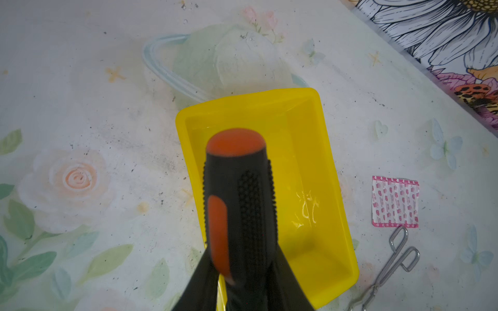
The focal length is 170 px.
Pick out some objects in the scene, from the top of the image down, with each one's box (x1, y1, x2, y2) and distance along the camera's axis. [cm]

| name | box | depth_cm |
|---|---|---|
| yellow plastic tray | [176, 88, 359, 309] | 28.8 |
| pink and white packet | [372, 176, 420, 228] | 35.1 |

